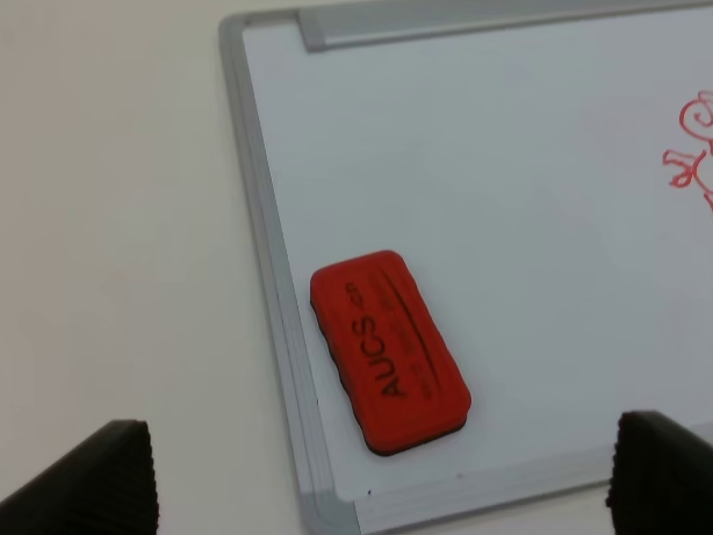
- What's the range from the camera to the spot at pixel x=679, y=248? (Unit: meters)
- 0.452 m.
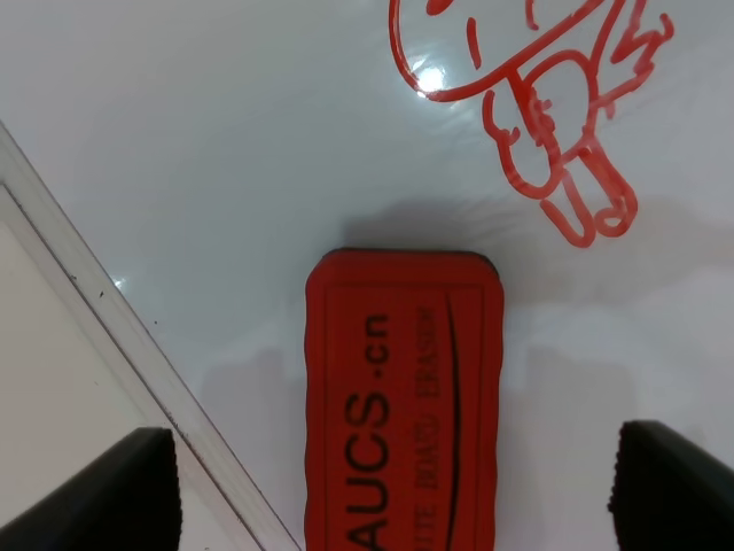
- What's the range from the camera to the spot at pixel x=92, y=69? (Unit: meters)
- 0.213 m.
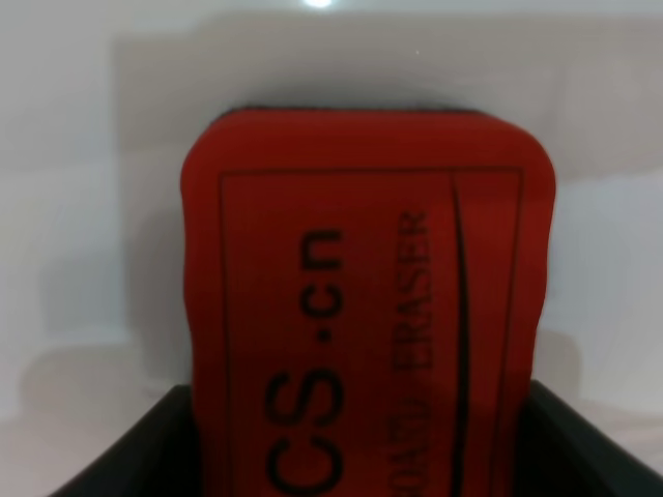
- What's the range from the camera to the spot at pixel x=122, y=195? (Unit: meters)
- 0.101 m.
